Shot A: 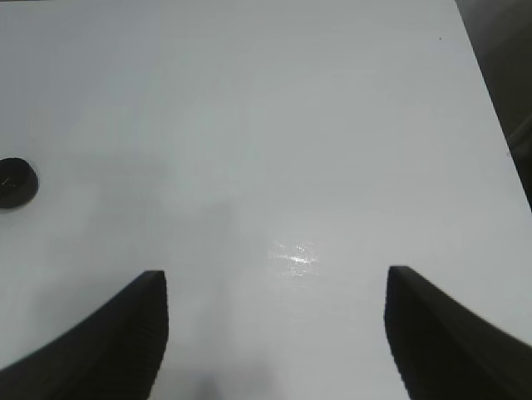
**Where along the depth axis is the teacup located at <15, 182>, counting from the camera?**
15.0 in

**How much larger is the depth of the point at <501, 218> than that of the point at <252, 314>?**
2.4 in

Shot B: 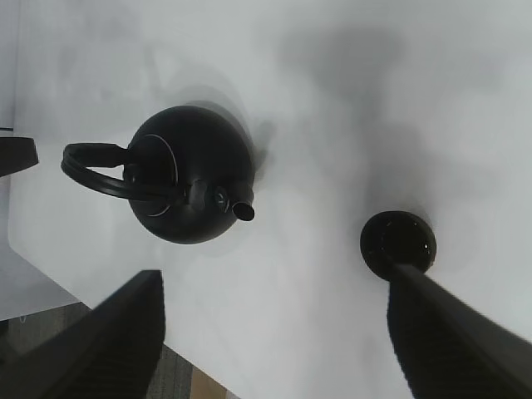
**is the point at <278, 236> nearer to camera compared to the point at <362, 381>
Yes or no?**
no

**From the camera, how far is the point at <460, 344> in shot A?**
3.1 in

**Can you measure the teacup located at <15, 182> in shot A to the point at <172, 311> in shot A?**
7.4 in

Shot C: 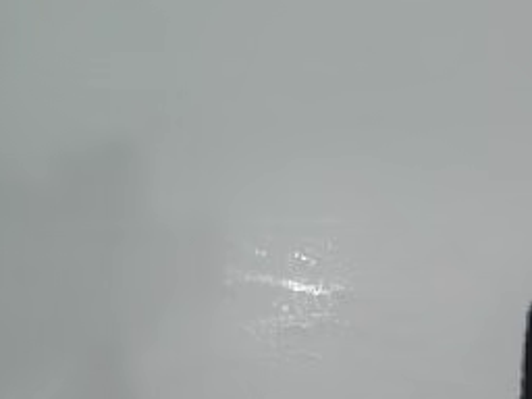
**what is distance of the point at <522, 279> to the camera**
15.3 in

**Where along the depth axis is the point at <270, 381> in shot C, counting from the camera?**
14.2 in

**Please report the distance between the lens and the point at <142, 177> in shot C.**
15.5 in

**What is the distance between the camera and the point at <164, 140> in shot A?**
17.5 in

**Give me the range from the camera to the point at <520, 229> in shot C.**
15.6 in

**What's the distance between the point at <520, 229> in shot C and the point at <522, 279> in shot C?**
0.8 in

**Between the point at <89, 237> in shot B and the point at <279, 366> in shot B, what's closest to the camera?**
the point at <279, 366> in shot B

